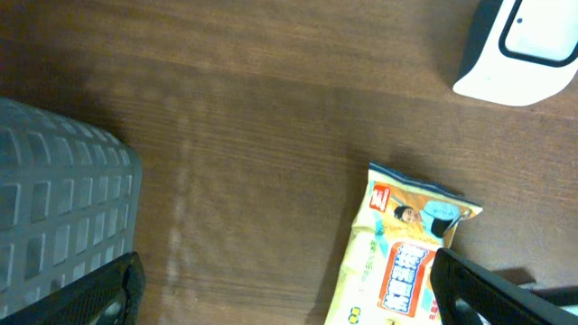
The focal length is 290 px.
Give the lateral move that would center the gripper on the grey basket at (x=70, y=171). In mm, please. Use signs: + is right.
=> -157
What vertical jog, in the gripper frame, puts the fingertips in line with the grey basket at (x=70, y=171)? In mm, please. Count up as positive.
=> -25
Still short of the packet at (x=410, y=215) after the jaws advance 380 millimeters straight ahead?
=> no
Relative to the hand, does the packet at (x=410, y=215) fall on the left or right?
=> right
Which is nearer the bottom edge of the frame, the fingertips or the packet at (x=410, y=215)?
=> the fingertips
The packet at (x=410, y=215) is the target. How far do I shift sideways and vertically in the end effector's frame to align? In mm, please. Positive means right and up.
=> [127, -113]
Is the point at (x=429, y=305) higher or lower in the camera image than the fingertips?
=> lower
